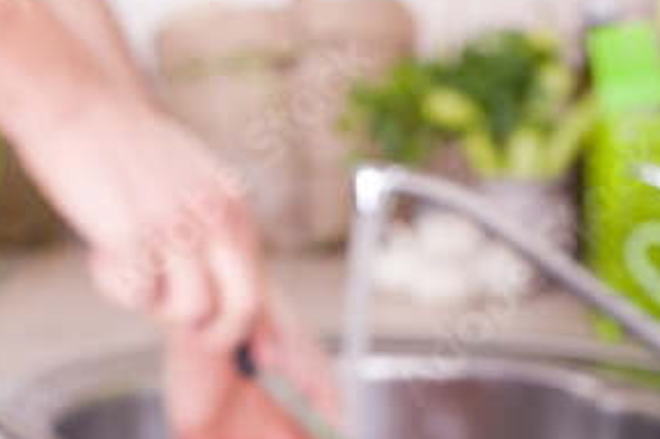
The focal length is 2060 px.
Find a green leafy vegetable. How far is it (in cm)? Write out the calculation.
Position in the image: (479, 106)
Edges: (346, 111), (594, 106)
Size in pixels = √((594 − 346)² + (111 − 106)²) = 248 px
True size ≈ 18.1 cm
Distance from the camera = focal length × true size ÷ size in pixels = 2060 × 18.1 ÷ 248 = 150.3 cm
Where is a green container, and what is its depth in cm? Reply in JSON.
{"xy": [640, 203], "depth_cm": 135.5}
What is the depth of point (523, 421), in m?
1.327
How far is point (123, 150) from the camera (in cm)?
110.9
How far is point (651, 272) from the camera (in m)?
1.302
